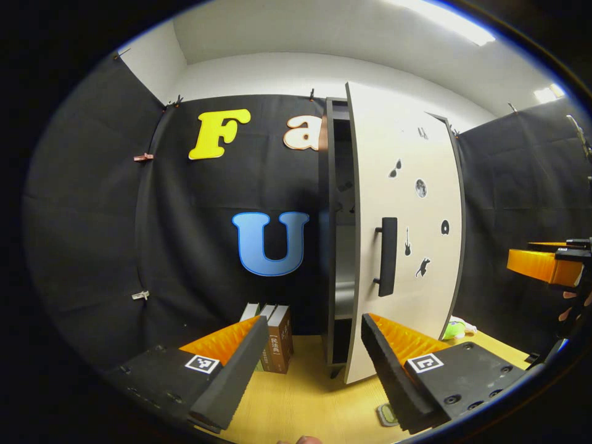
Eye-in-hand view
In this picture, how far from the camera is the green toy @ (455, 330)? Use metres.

0.483 m.

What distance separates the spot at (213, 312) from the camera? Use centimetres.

78.5 cm.

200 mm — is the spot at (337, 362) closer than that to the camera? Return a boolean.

False

